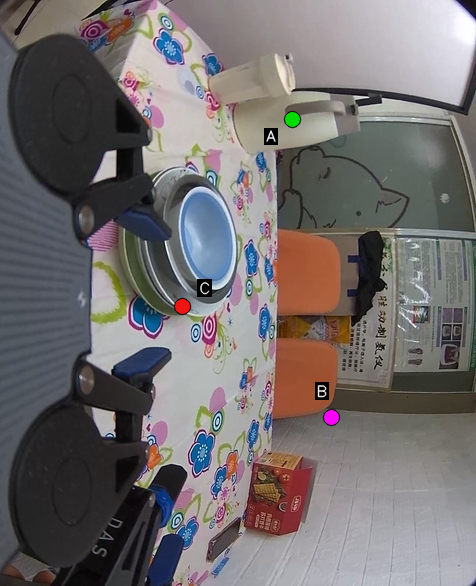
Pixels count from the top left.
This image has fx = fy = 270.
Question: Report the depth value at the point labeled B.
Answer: Relative to the camera, the point labeled B sits at a depth of 140.9 centimetres.

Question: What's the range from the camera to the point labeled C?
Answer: The distance between the lens and the point labeled C is 28.4 centimetres.

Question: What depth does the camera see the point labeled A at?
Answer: In camera coordinates, the point labeled A has a depth of 44.0 centimetres.

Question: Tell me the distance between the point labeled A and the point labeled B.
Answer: The real-world distance between the point labeled A and the point labeled B is approximately 148.1 centimetres.

